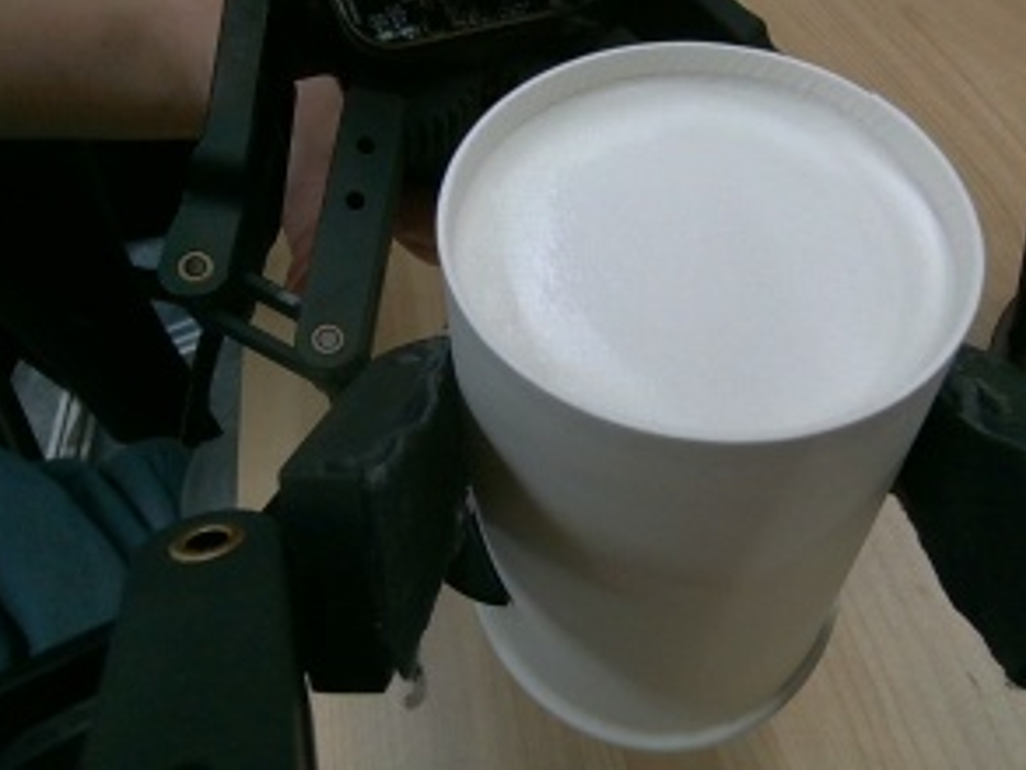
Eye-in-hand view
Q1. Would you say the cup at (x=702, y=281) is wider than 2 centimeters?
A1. Yes

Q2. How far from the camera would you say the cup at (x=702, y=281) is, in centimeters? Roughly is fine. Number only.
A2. 8

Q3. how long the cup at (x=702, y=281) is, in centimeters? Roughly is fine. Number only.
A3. 10

